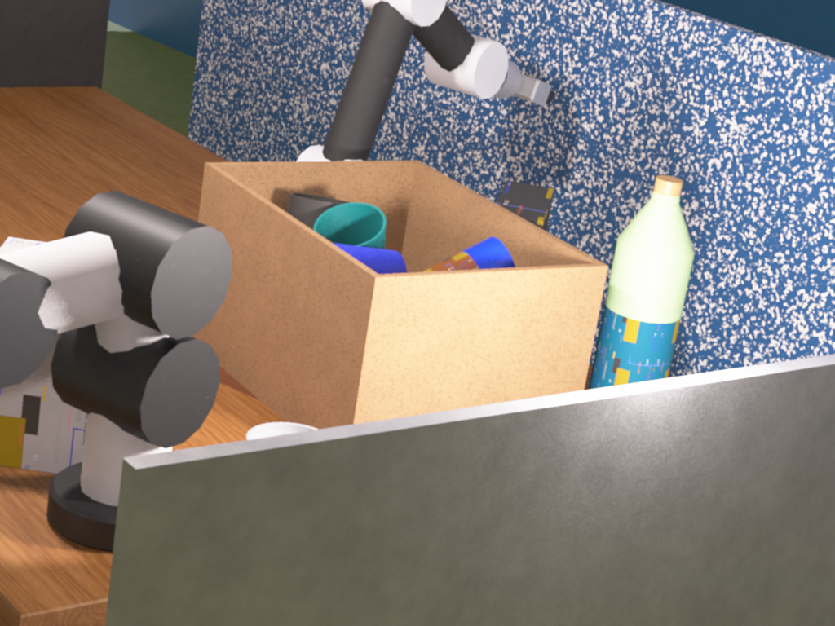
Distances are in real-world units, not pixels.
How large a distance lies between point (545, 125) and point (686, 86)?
11.50 inches

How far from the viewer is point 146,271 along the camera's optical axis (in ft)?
5.246

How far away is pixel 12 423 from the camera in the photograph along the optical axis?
1811mm

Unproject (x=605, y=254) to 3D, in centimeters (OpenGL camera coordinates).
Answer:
(27.0, 8.4, -264.2)

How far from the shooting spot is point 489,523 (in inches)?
63.17

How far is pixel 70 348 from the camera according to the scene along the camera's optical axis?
1679mm

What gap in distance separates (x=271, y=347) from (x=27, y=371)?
1.605 feet

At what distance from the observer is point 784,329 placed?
7.826 feet

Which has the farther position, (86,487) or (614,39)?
(614,39)

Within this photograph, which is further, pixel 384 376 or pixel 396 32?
pixel 396 32

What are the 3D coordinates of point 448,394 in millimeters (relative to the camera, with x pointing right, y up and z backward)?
(34, -87, -1967)

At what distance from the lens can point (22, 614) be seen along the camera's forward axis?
5.130 ft

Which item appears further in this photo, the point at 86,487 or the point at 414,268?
the point at 414,268

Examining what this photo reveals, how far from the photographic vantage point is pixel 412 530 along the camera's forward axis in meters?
1.550

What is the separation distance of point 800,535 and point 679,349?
0.671 meters

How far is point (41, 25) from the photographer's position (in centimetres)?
326.2

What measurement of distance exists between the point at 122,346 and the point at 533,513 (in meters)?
0.398
